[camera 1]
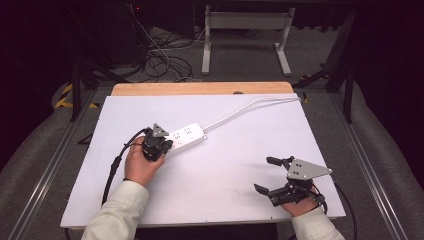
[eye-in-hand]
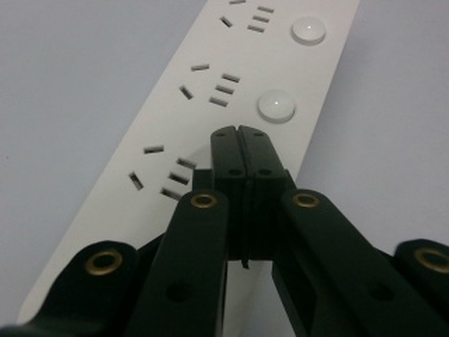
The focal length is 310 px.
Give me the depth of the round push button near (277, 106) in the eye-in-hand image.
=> 4.8in
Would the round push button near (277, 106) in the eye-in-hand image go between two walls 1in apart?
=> yes
